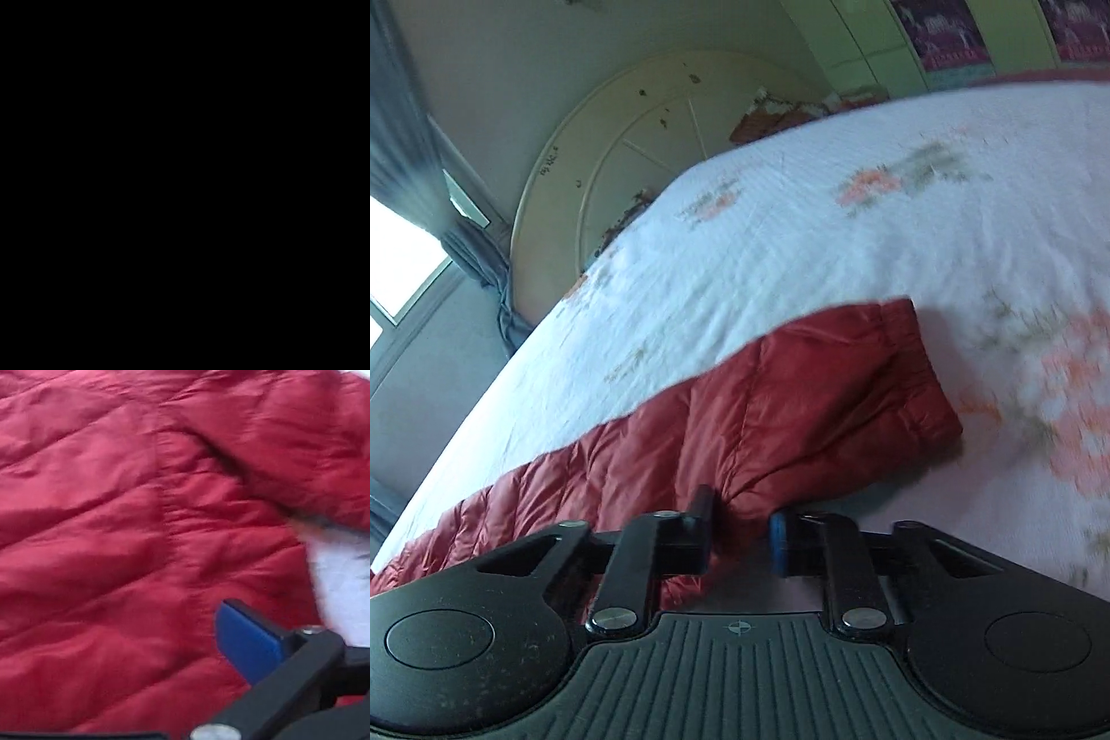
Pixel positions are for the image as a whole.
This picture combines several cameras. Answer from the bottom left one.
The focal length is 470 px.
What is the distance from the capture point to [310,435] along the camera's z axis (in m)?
0.30

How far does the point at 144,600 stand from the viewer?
207mm

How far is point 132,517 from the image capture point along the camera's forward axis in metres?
0.23

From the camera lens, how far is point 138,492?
0.24 m

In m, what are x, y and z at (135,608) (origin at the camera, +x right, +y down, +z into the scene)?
(-0.021, 0.023, 0.205)

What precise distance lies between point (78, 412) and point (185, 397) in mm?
71

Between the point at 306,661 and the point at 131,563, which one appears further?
the point at 131,563

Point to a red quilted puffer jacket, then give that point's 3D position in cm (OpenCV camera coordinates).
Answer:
(25, 467), at (-8.5, -4.7, 23.9)

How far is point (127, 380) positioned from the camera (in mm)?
299

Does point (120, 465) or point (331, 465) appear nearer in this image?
point (120, 465)

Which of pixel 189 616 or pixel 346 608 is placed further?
pixel 346 608

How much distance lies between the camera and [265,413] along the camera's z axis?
0.30 m

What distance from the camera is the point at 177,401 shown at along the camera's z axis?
0.952 ft

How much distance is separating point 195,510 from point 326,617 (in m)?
0.09

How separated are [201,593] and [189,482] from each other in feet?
0.23

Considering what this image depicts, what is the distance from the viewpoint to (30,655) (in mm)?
180

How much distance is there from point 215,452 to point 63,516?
0.10 meters

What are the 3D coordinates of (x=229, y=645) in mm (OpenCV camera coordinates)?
(14, 28, 144)
